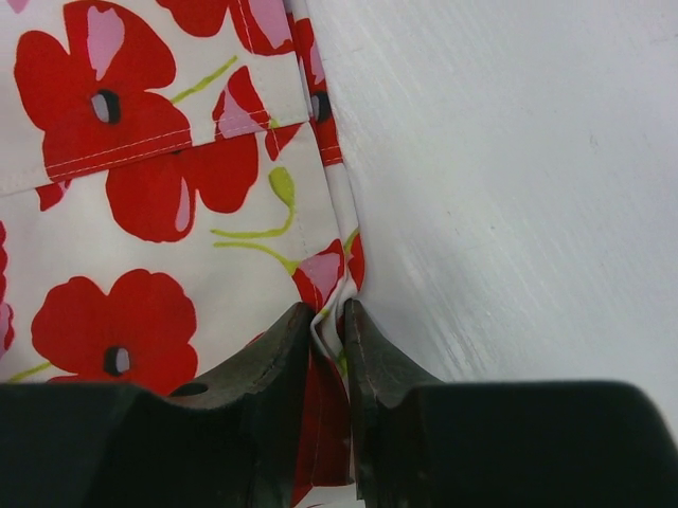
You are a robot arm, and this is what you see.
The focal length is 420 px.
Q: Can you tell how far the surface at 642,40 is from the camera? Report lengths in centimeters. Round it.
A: 14 centimeters.
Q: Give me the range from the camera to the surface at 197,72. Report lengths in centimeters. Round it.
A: 14 centimeters.
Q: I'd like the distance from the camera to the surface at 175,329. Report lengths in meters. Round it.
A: 0.14 meters.
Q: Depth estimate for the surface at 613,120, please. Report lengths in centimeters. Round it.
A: 14 centimeters.
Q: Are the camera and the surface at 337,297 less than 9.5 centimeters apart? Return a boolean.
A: False
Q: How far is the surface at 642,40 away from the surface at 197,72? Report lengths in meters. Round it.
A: 0.15 meters.
